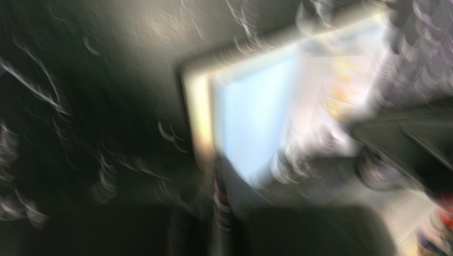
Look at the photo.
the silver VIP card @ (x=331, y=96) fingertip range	8.4 cm
